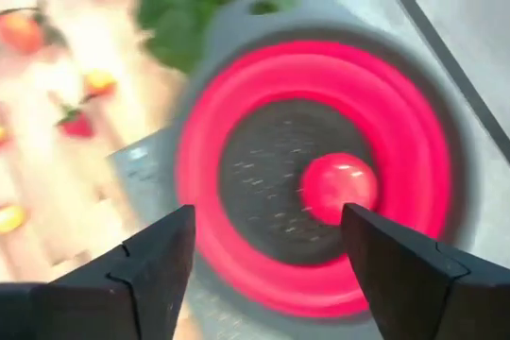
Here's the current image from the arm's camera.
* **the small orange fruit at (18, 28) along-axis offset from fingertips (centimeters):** 31.1
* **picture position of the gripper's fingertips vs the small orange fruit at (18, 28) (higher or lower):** lower
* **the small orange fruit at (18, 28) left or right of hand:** left
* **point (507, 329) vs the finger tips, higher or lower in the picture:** lower
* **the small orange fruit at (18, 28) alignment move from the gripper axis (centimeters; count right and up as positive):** [-28.9, 8.5]
